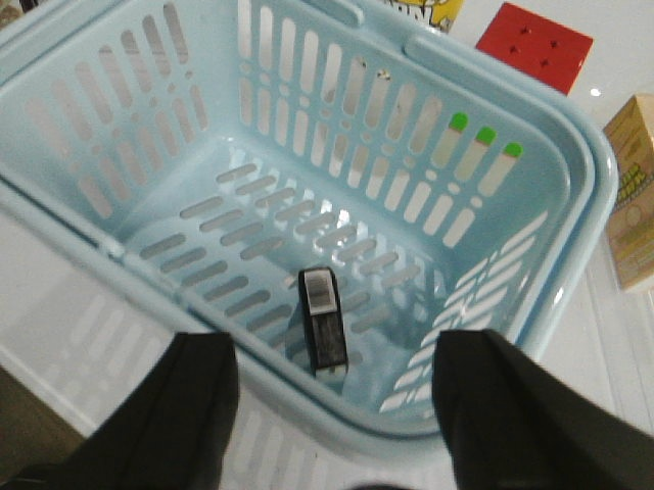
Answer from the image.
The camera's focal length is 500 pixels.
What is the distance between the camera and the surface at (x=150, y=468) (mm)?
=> 74mm
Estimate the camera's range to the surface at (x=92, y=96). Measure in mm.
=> 326mm
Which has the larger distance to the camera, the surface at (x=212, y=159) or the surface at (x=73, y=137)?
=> the surface at (x=212, y=159)
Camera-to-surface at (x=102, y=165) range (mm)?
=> 364mm
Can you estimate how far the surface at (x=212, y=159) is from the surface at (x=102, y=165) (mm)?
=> 112mm
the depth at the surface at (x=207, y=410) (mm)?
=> 87mm
